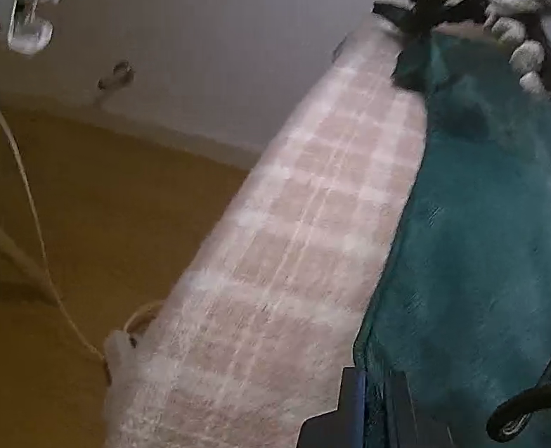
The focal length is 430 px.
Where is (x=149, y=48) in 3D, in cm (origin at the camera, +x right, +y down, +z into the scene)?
(-24.8, -32.8, 74.5)

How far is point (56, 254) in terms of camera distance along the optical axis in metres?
0.65

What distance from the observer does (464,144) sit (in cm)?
25.4

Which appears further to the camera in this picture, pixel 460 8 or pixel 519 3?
pixel 460 8

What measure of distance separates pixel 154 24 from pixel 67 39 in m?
0.23

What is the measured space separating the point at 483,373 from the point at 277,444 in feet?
0.26

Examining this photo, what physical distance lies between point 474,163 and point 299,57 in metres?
0.51

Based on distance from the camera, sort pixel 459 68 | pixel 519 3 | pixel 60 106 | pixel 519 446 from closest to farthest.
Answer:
pixel 519 446, pixel 519 3, pixel 459 68, pixel 60 106

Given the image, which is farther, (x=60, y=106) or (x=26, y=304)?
(x=60, y=106)

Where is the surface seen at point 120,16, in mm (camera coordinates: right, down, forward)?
(-309, -389, 716)

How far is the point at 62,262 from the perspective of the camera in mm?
637

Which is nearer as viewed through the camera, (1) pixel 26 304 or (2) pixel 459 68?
(2) pixel 459 68

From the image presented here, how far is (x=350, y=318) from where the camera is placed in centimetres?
15.6

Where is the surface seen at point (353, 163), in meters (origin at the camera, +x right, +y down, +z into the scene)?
(0.042, -0.033, 0.233)

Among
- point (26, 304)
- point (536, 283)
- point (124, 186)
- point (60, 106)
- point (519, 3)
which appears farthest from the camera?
point (60, 106)

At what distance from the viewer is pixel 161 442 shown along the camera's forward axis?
116 millimetres

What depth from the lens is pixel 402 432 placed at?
85 millimetres

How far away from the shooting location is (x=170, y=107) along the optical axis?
0.81 meters

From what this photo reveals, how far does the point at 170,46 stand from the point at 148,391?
2.390ft

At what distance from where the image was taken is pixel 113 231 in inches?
27.41

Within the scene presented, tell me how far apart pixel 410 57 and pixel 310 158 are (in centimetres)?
18.7

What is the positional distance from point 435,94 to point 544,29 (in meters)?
0.10

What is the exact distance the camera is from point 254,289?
163 millimetres
